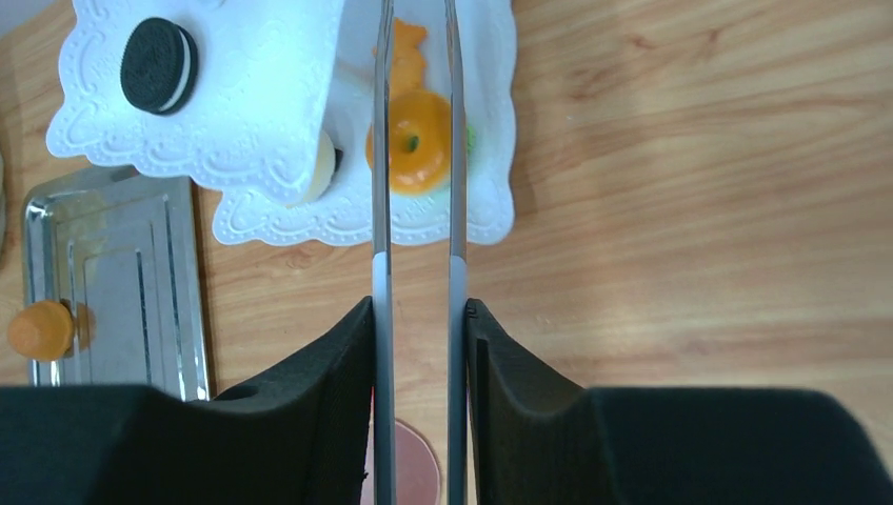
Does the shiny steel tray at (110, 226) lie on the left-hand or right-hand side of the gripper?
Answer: left
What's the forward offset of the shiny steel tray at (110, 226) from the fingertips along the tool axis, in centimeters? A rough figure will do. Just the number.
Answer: 23
